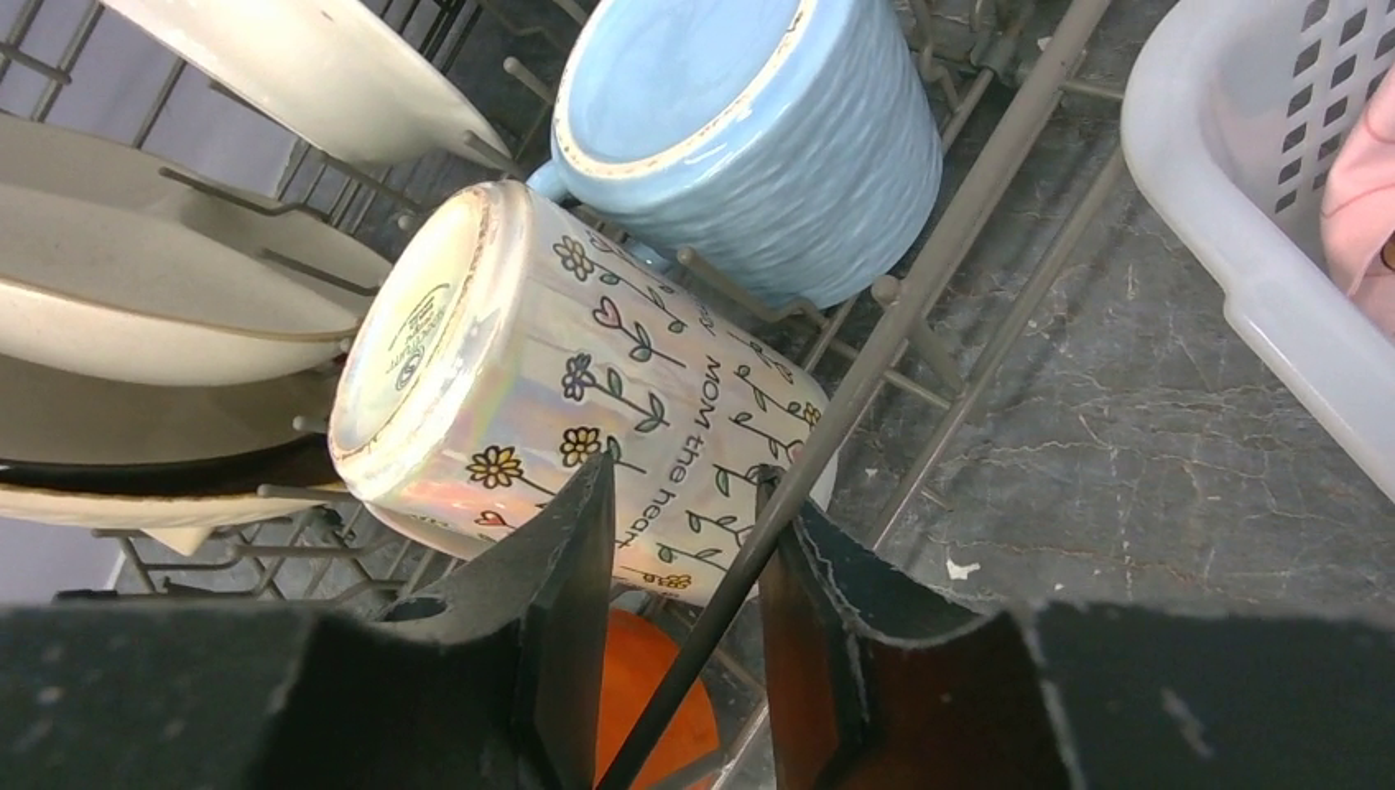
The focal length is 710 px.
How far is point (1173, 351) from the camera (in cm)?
23.4
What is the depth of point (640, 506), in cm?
18.0
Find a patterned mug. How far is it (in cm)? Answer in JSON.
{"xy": [540, 357], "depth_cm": 14.9}
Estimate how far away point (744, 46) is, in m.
0.177
